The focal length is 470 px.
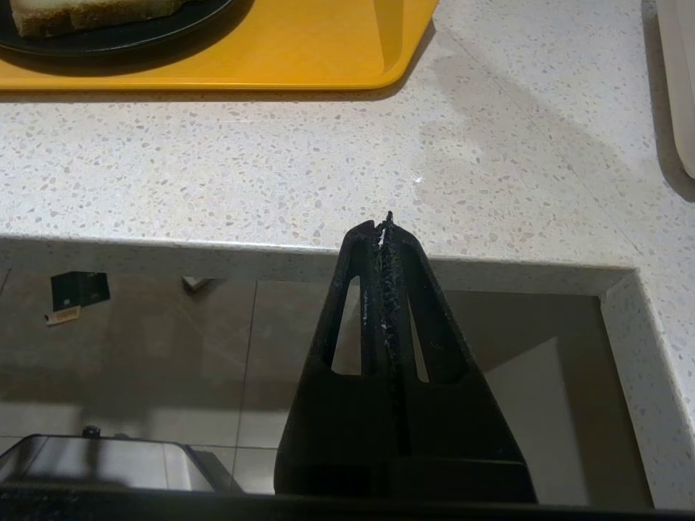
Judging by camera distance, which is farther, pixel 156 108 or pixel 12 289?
pixel 12 289

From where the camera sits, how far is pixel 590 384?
284mm

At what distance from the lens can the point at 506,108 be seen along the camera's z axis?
263mm

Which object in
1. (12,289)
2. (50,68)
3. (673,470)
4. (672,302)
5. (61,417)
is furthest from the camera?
(12,289)

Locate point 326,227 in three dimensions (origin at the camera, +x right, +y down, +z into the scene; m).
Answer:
(-0.010, -0.015, 0.219)

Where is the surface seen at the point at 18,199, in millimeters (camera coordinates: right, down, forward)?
(-157, -29, 215)

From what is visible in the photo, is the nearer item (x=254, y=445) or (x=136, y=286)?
(x=254, y=445)

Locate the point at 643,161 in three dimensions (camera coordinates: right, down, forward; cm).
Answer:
(16.6, -5.6, 26.5)

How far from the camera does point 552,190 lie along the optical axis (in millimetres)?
246

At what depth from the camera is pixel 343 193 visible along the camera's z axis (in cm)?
22.8

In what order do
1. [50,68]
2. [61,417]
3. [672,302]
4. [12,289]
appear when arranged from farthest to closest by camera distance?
[12,289]
[61,417]
[50,68]
[672,302]

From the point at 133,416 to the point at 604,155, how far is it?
0.978 m

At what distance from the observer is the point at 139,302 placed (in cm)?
106.8

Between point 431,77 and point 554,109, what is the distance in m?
0.072

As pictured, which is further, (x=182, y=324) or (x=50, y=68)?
(x=182, y=324)

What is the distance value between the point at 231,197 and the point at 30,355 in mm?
1023

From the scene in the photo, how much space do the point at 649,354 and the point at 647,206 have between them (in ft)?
0.266

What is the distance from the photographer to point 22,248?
0.210 metres

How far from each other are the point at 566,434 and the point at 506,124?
203 mm

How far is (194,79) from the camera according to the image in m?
0.251

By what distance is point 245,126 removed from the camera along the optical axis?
24.4 centimetres

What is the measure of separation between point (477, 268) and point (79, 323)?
1.060 m

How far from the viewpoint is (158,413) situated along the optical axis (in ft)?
3.123
